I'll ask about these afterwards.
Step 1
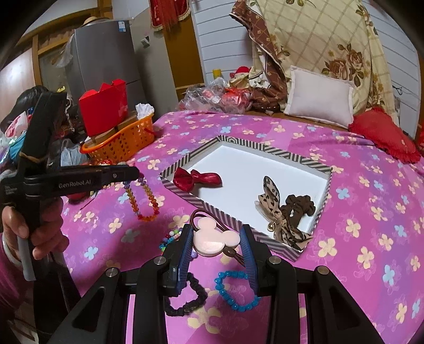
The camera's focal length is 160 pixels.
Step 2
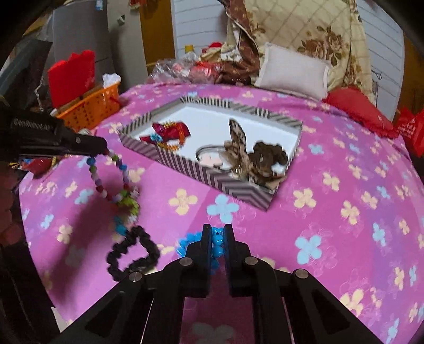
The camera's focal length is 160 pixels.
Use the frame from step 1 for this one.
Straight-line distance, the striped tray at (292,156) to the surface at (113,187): 504 mm.
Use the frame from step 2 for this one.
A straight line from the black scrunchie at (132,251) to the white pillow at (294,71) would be 1006 mm long.
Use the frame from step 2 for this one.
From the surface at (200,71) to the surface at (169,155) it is 806 mm.
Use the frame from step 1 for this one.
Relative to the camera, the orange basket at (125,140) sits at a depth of 520 mm.
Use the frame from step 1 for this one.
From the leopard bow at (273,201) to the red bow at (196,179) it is 162 mm.
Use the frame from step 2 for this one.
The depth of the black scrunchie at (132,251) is 163 mm.
